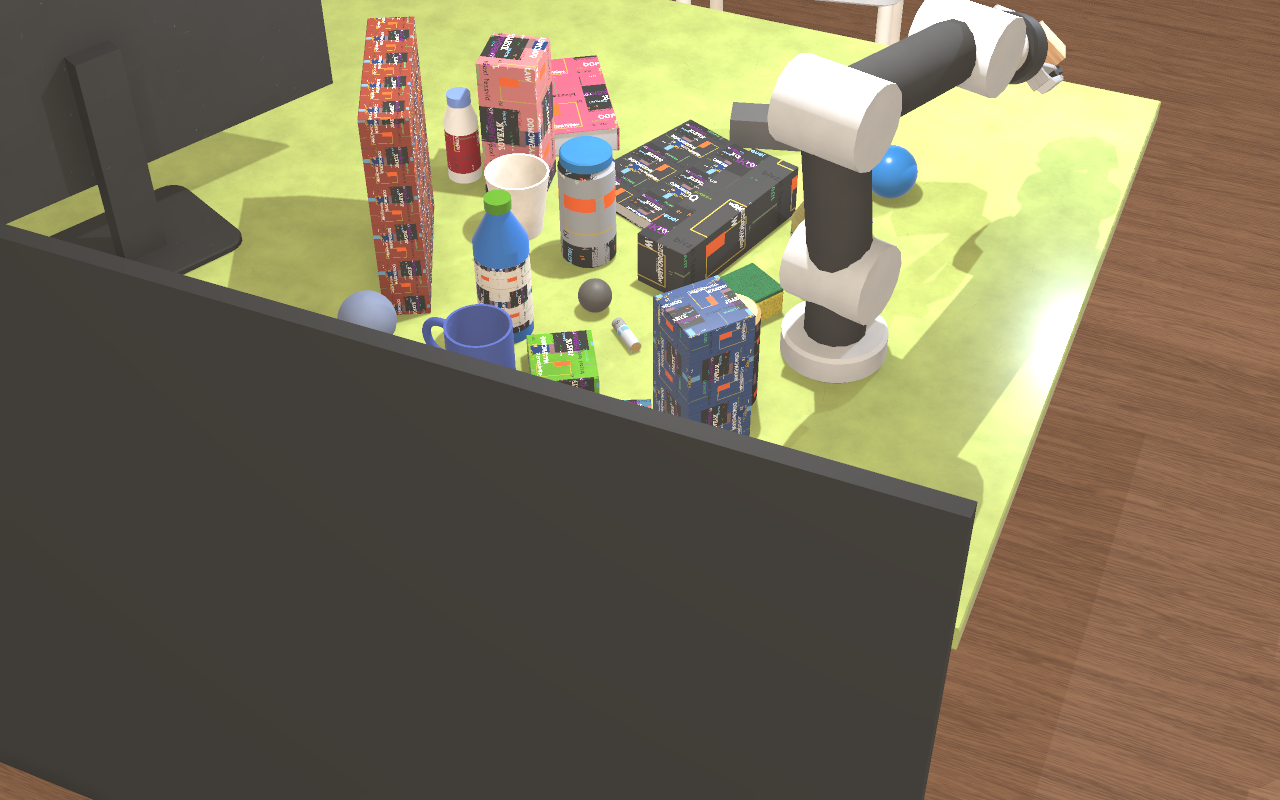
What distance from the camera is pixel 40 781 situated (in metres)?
2.351

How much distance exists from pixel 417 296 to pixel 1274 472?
1.576 m

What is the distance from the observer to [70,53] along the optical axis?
1.863m

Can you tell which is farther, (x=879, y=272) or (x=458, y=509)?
(x=879, y=272)

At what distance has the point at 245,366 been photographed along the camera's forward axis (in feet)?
5.186

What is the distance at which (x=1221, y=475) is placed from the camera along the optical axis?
2.790m

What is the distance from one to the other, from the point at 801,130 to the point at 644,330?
1.251 ft

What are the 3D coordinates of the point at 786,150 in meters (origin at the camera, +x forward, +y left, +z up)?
(2.215, -0.192, 0.327)

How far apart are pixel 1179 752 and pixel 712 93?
1.131m

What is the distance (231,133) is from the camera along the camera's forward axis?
7.394ft

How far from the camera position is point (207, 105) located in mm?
2023

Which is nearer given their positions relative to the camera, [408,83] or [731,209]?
[408,83]

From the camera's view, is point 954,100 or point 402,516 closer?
point 402,516

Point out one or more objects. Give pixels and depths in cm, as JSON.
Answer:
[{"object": "jar", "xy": [587, 201], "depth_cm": 195.6}]

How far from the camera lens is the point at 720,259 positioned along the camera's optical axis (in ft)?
6.576

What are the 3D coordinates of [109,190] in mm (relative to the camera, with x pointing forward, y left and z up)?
(1955, 614, 243)

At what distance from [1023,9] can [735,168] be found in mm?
2145

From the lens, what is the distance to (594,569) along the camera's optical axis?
1559 millimetres
